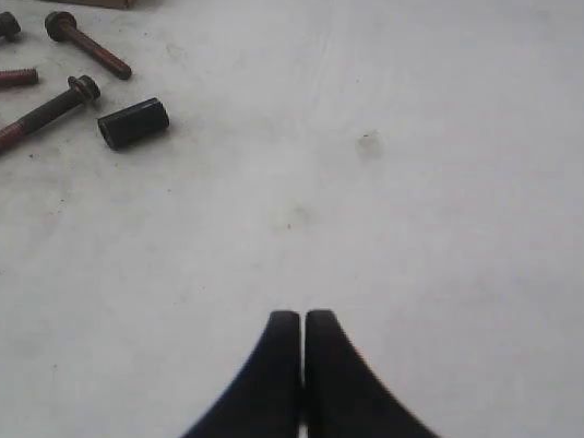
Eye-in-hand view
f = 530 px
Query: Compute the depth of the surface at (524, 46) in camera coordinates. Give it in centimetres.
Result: 37.3
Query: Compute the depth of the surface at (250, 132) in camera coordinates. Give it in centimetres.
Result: 30.6
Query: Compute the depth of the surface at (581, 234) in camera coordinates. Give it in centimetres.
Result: 26.9
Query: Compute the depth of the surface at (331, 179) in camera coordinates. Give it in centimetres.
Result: 28.6
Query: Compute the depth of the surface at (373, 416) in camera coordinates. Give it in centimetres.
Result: 7.6
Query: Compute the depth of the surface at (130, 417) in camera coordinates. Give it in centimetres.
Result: 20.6
